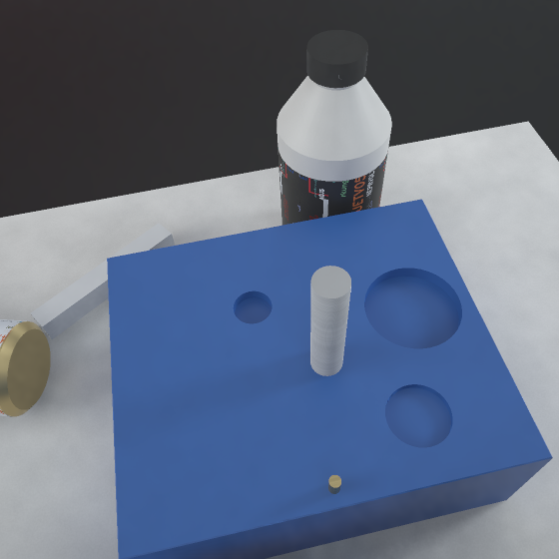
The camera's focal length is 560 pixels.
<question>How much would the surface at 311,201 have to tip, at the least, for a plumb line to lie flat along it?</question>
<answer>0 deg</answer>
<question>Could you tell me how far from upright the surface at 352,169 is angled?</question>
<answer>0 deg</answer>
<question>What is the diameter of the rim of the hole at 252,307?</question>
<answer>2cm</answer>
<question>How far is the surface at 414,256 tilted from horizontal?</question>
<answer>0 deg</answer>
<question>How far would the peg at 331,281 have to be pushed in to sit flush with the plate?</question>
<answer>6cm</answer>
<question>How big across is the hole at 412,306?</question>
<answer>5cm</answer>
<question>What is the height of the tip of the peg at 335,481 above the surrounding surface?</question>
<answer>1cm</answer>
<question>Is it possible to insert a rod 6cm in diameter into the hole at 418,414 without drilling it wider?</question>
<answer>No</answer>
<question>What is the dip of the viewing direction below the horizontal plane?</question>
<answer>54 deg</answer>
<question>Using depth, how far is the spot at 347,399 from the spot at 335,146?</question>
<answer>13cm</answer>
